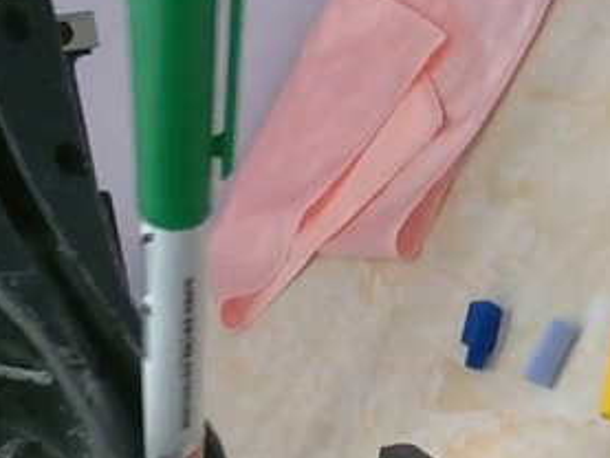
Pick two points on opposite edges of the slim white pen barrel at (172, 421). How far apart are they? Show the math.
Actual size ≈ 1.0 cm
Edges: (144, 421), (203, 421)
Size in the image = 203 − 144 = 59 px
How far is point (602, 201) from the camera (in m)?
0.41
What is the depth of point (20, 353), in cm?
18.5
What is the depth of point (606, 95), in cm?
42.9
